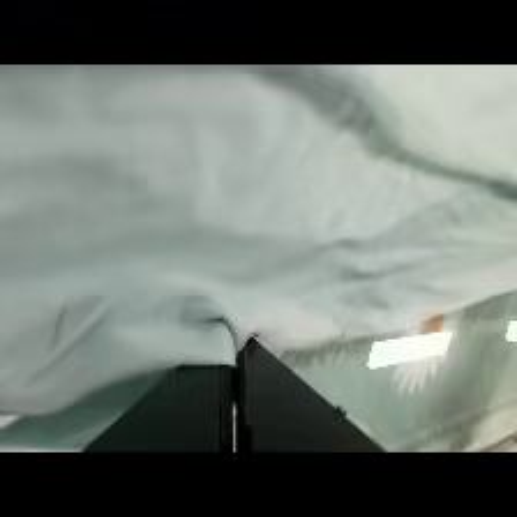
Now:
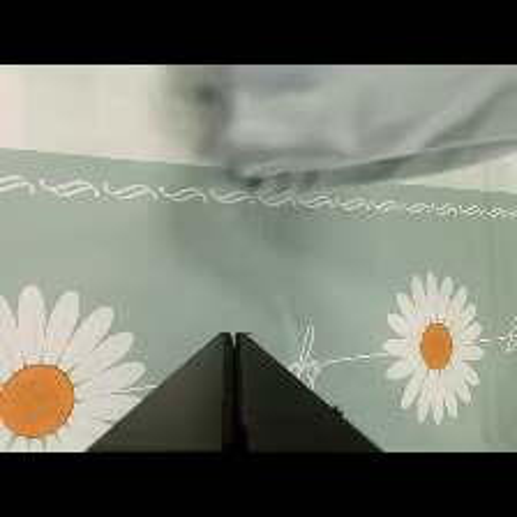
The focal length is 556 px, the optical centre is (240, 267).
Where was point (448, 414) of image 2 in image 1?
[419, 390]
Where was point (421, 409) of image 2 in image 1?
[404, 385]
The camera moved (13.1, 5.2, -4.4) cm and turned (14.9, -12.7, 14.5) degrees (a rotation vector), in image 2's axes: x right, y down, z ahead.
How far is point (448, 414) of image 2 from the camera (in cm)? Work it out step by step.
Same point in image 1: (419, 390)
Lens distortion: small
Corrected for the turn = (419, 390) rotated by (-14.9, 12.7, -14.5) degrees = (646, 499)
Shift in x = 646 − 448 = 198 px
Pixels from centre = 646 − 240 = 406 px
Depth = (focal length × move right − pixels from centre × move ahead) / shift = (556 × 13.1 − 406 × (-4.4)) / 198 = (7283.6 − (-1786.4)) / 198 = 9070 / 198 = 45.8 cm
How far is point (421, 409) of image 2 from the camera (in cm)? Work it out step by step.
Same point in image 1: (404, 385)
Lens distortion: small
Corrected for the turn = (404, 385) rotated by (-14.9, 12.7, -14.5) degrees = (624, 497)
Shift in x = 624 − 421 = 203 px
Pixels from centre = 624 − 240 = 384 px
Depth = (focal length × move right − pixels from centre × move ahead) / shift = (556 × 13.1 − 384 × (-4.4)) / 203 = (7283.6 − (-1689.6)) / 203 = 8973.2 / 203 = 44.2 cm
